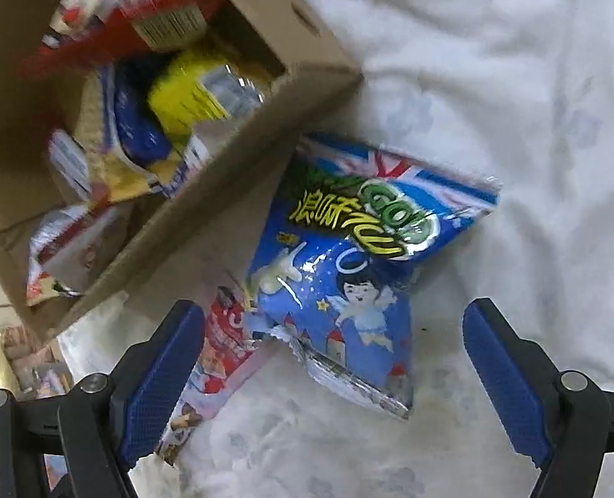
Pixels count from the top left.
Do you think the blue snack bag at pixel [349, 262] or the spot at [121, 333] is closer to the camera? The blue snack bag at pixel [349, 262].
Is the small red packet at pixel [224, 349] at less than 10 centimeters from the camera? Nope.
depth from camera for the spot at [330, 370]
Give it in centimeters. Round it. 13 centimeters.
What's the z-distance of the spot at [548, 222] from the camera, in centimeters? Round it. 12 centimeters.
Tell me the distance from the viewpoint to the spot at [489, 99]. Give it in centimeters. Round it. 13 centimeters.
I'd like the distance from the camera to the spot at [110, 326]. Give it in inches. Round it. 13 inches.
